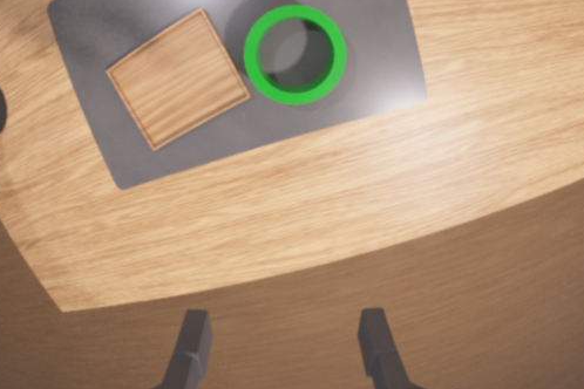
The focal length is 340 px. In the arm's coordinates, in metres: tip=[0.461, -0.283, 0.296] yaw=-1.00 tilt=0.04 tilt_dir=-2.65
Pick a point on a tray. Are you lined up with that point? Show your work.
Tray: at (178, 80)
Spot straight below the gripper: (283, 129)
Gap right in the picture ≈ -0.118 m
Gap up in the picture ≈ 0.062 m
Picture right, in the arm's axes = (cos(yaw), sin(yaw)) = (cos(-1.00), sin(-1.00)) = (0.540, -0.841)
Picture up, in the arm's axes = (-sin(yaw), cos(yaw)) = (0.841, 0.540)
Move = gap right * picture right + gap up * picture up = -0.118 * (0.540, -0.841) + 0.062 * (0.841, 0.540) = (-0.012, 0.133) m
Target = tip + move = (0.461, -0.283) + (-0.012, 0.133) = (0.449, -0.150) m
Length of the move = sqrt((-0.012)^2 + 0.133^2) = 0.134 m
Lined up (within 0.02 m)? 0.134 >= 0.02, so no
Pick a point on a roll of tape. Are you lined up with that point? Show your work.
Roll of tape: at (296, 91)
Spot straight below the gripper: (283, 129)
Gap right in the picture ≈ 0.013 m
Gap up in the picture ≈ 0.050 m
Picture right, in the arm's axes = (cos(yaw), sin(yaw)) = (cos(-1.00), sin(-1.00)) = (0.540, -0.841)
Picture up, in the arm's axes = (-sin(yaw), cos(yaw)) = (0.841, 0.540)
Move = gap right * picture right + gap up * picture up = 0.013 * (0.540, -0.841) + 0.050 * (0.841, 0.540) = (0.049, 0.016) m
Target = tip + move = (0.461, -0.283) + (0.049, 0.016) = (0.510, -0.267) m
Length of the move = sqrt(0.049^2 + 0.016^2) = 0.052 m
Lined up (within 0.02 m)? 0.052 >= 0.02, so no
